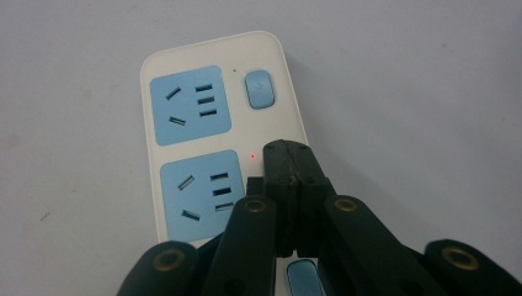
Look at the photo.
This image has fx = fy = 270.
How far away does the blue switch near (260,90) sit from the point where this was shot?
12.1 centimetres
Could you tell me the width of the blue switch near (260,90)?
1.1 centimetres
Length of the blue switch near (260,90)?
1.8 centimetres
